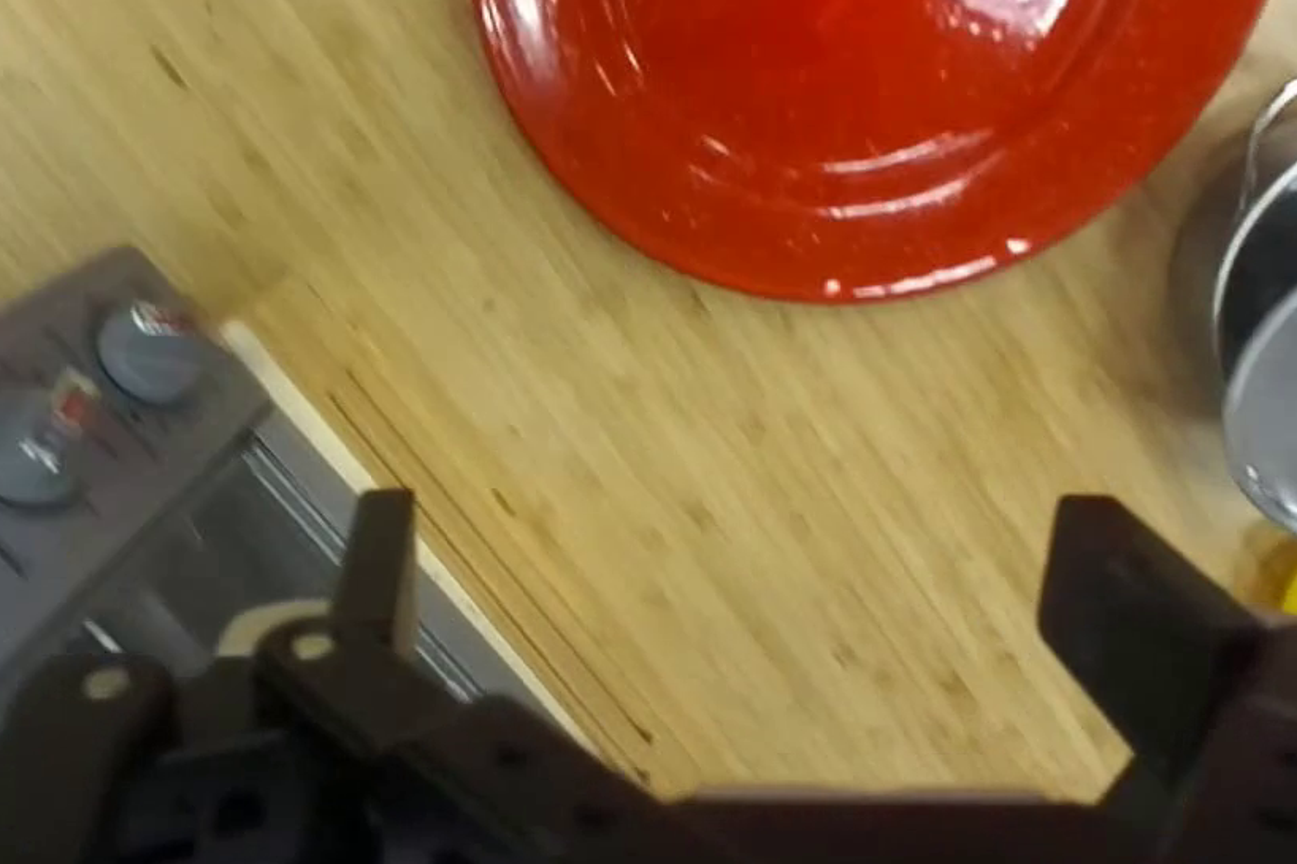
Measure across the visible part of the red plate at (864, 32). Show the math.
Actual span ~ 24.5 cm
Edge pixels: (489, 58), (1234, 58)
Span in pixels = 1234 - 489 = 745 px
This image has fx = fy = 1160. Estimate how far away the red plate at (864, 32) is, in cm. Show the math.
Distance = focal length * actual span / span in pixels = 1160 * 24.5 / 745 = 38.1 cm
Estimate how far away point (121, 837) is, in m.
0.095
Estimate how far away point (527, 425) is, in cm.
49.2
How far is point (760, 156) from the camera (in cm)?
42.8
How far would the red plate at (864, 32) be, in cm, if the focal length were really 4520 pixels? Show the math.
Distance = focal length * actual span / span in pixels = 4520 * 24.5 / 745 = 148.6 cm
